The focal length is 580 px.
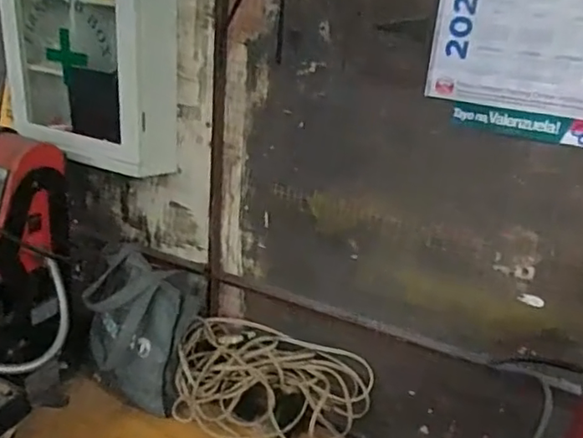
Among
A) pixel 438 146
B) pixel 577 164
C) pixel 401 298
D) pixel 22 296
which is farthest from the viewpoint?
pixel 22 296

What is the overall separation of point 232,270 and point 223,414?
0.882 ft

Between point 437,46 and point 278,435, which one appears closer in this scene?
point 437,46

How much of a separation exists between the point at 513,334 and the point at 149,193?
0.715m

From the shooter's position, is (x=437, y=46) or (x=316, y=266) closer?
(x=437, y=46)

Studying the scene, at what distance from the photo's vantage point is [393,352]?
3.328ft

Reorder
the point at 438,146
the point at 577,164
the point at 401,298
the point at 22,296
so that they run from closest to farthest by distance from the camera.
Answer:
the point at 577,164
the point at 438,146
the point at 401,298
the point at 22,296

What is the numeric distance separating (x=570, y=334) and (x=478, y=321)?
0.135 meters

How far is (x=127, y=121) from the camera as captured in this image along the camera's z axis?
0.961 meters

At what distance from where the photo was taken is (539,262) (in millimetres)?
847

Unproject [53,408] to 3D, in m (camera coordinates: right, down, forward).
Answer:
(-0.449, 0.357, 1.061)

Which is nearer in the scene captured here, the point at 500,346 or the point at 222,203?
the point at 500,346

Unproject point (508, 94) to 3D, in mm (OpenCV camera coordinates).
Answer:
(297, -170, 802)

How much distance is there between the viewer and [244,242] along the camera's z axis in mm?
1073

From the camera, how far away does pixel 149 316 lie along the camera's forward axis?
1006 millimetres

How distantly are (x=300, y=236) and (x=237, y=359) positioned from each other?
25.0cm

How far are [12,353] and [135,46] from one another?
57.6 centimetres

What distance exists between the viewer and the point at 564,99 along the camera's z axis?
2.538 feet

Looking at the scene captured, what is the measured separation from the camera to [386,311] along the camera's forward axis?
0.996m

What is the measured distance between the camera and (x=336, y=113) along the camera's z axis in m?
0.928

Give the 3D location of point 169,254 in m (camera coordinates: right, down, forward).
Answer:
(-0.245, 0.072, 1.148)

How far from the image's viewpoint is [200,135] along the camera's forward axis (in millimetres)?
1037

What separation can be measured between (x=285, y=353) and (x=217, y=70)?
1.706ft
